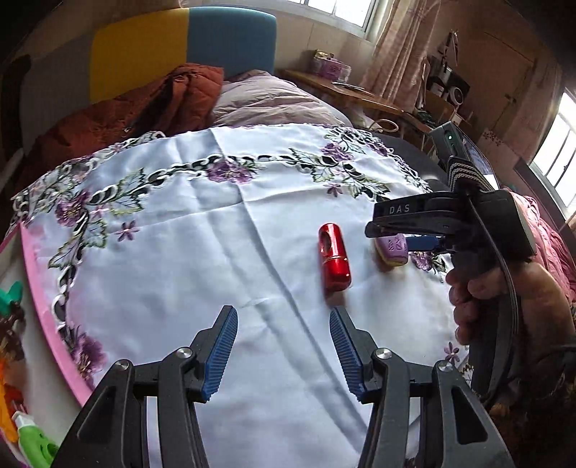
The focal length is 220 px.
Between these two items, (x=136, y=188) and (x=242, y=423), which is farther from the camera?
(x=136, y=188)

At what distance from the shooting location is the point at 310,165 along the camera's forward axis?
0.322 m

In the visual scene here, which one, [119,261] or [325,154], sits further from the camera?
[325,154]

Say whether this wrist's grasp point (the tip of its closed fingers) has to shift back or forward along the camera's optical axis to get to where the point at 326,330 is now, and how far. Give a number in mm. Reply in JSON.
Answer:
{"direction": "forward", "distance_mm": 43}

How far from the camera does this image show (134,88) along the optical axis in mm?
450

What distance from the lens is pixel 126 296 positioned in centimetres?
15.0

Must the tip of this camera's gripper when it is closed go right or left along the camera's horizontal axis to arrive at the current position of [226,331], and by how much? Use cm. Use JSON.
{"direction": "left", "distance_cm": 2.4}

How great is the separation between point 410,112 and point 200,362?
1814mm

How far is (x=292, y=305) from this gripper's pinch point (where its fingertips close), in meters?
0.054

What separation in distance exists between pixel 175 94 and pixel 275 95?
26.4 centimetres

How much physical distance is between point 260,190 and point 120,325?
0.698 ft

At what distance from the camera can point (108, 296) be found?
14.4 centimetres

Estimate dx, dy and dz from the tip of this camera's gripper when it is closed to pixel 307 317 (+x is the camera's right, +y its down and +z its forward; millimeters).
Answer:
(21, 20, 47)

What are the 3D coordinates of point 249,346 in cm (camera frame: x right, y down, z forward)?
(-2.5, 7.1, 15.4)

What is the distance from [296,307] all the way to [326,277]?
0.123ft

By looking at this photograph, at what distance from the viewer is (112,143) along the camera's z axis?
14.12 inches

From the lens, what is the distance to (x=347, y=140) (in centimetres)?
42.2

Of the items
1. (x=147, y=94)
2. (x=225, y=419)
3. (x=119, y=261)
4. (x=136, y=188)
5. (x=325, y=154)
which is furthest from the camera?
(x=147, y=94)

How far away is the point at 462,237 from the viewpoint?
0.110m

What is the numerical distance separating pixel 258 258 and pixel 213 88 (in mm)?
556

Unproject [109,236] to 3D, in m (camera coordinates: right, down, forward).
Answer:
(-0.178, -0.015, 0.176)

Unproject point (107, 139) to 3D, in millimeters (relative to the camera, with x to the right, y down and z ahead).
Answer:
(-419, -269, 353)

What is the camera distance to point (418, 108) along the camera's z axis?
1181mm

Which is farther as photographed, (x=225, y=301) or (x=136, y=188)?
(x=136, y=188)

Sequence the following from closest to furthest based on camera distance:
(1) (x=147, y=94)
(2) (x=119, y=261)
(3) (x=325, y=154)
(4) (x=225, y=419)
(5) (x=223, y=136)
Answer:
(4) (x=225, y=419) < (2) (x=119, y=261) < (5) (x=223, y=136) < (3) (x=325, y=154) < (1) (x=147, y=94)

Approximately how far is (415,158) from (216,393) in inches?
26.02

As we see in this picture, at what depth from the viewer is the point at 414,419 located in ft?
0.419
